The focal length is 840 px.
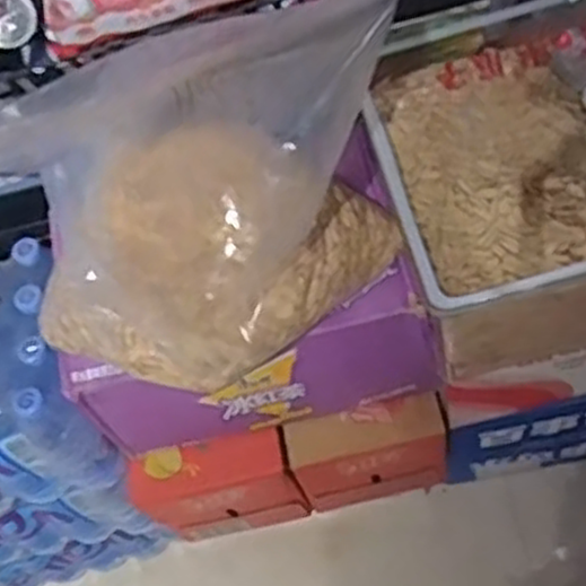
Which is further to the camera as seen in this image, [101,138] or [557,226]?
[101,138]

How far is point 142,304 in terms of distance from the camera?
2.517 ft

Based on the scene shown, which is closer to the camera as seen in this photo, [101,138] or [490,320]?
[490,320]

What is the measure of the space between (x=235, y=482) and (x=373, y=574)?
1.297ft

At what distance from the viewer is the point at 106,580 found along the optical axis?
135.6cm

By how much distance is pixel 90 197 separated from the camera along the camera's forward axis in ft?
2.729

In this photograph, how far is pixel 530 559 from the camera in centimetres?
125.2

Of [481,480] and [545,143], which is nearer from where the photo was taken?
[545,143]

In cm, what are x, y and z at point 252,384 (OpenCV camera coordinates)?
(-4.3, 9.8, 89.9)

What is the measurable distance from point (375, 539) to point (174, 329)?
27.52 inches

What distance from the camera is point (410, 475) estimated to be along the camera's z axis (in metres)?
1.095

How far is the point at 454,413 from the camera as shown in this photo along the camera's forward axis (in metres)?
1.066

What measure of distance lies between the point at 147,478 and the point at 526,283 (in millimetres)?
535

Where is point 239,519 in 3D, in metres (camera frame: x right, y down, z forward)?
(-0.071, 0.306, 1.137)

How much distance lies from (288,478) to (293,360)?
20.7 centimetres

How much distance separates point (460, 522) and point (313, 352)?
558mm

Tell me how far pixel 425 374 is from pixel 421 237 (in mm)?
262

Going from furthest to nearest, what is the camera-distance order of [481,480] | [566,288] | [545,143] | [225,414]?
[481,480]
[225,414]
[545,143]
[566,288]

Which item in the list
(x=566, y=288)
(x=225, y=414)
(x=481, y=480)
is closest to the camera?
(x=566, y=288)

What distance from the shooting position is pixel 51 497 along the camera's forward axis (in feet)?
3.398

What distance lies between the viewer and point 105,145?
2.767 ft

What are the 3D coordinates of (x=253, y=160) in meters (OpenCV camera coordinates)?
(-0.038, -0.126, 0.805)

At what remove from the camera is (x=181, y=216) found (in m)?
0.800
